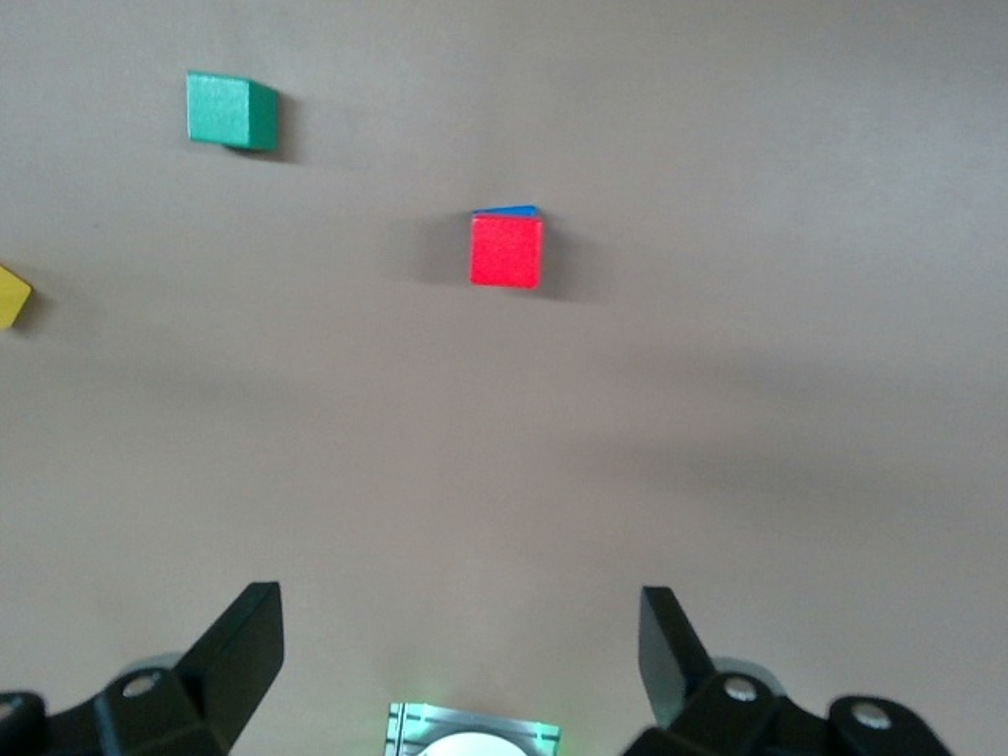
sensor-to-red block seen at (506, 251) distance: 43.8 centimeters.
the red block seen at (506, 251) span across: 4.9 centimeters.
